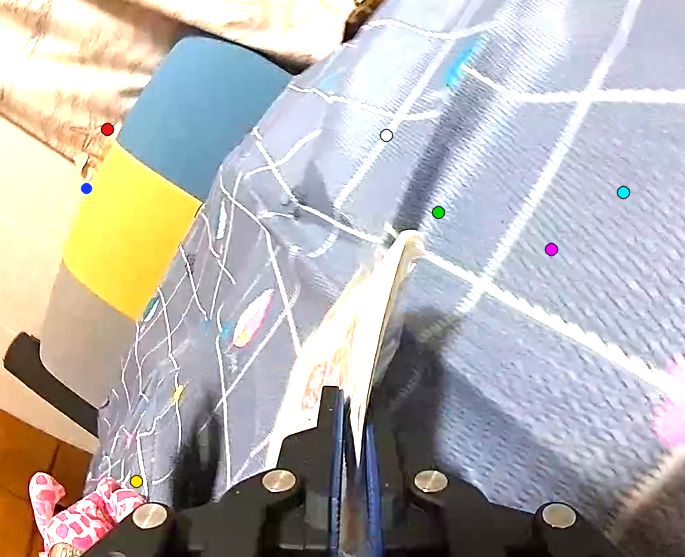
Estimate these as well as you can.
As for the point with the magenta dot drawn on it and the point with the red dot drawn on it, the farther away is the point with the red dot drawn on it.
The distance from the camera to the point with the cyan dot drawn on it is 0.122 metres.
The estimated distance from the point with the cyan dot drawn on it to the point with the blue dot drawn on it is 1.379 metres.
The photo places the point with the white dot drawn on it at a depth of 0.318 metres.
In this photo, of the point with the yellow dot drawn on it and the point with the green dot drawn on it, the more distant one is the point with the yellow dot drawn on it.
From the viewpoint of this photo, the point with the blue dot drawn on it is 1.123 metres away.
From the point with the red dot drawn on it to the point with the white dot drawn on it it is 1.067 metres.
